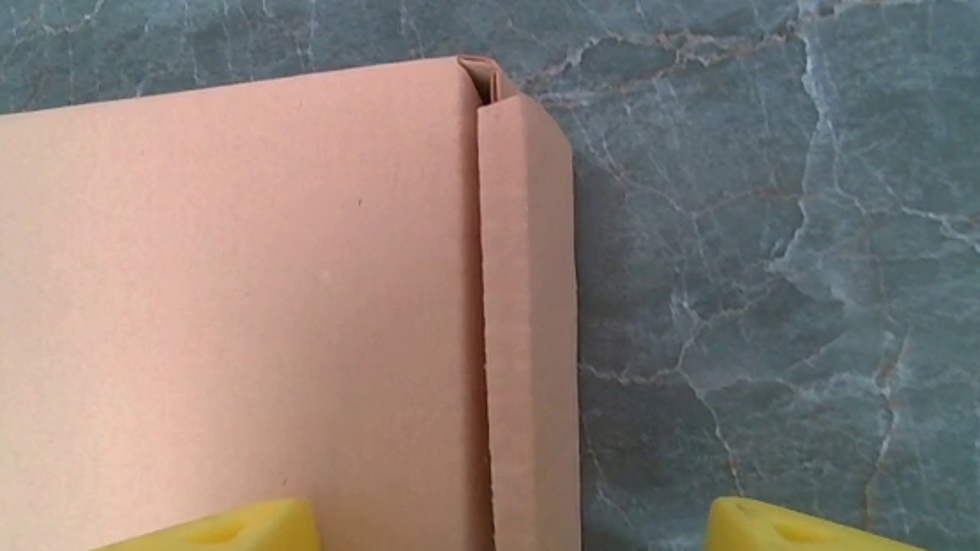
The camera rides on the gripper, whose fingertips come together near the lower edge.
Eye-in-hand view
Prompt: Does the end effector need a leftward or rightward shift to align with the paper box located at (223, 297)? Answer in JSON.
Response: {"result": "left"}

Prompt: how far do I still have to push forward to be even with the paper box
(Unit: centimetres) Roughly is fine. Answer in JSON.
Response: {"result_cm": 2}

